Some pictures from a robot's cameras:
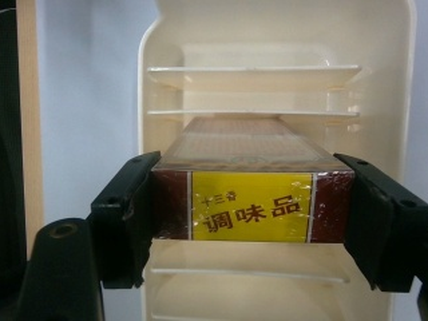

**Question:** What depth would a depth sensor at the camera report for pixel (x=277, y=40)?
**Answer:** 219 mm.

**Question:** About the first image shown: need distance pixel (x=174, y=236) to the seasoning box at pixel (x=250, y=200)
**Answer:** 25 mm.

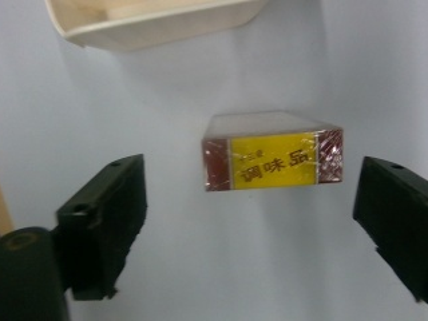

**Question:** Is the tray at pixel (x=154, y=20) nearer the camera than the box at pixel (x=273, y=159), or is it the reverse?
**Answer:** The box.

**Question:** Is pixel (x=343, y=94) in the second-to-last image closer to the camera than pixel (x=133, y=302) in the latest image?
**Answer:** Yes.

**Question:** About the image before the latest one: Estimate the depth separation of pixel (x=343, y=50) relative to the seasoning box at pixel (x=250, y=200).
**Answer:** 123 mm.

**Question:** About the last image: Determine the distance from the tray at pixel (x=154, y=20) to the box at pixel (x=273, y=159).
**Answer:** 91 mm.

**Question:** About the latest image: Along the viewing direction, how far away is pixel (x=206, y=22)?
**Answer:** 173 mm.

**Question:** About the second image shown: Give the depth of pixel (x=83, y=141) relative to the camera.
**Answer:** 247 mm.

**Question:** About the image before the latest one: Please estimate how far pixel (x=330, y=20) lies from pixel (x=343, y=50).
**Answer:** 24 mm.

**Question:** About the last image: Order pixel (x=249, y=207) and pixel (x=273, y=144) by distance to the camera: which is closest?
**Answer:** Pixel (x=273, y=144).

